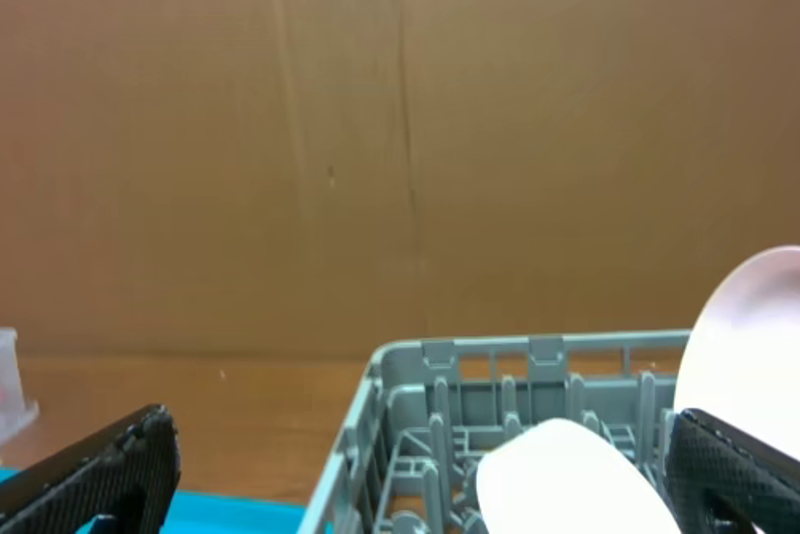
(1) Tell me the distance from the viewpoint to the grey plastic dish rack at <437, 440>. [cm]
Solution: around 37.3 cm
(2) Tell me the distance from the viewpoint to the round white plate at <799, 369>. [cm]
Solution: around 29.3 cm
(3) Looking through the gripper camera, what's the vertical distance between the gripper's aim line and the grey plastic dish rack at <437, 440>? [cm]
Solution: down by 21.3 cm
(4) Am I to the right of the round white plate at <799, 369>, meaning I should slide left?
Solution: no
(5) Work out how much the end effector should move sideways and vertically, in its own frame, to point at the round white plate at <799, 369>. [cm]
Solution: right by 21.6 cm and down by 11.5 cm
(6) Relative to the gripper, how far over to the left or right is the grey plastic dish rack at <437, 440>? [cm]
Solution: right by 1.0 cm
